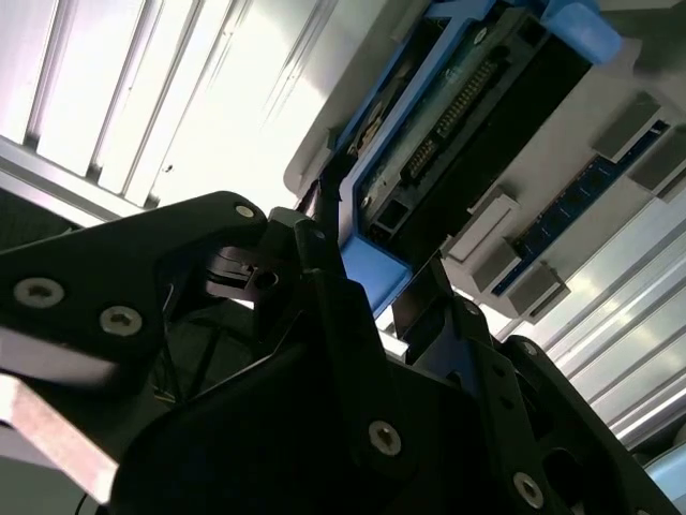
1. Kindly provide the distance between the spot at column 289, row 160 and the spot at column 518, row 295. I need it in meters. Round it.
0.19
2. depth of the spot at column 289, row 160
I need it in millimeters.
272
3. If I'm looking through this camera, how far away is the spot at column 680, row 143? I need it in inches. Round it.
10
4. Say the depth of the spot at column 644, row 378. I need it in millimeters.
365
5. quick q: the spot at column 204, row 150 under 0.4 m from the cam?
Yes.
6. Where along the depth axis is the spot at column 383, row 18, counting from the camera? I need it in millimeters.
229
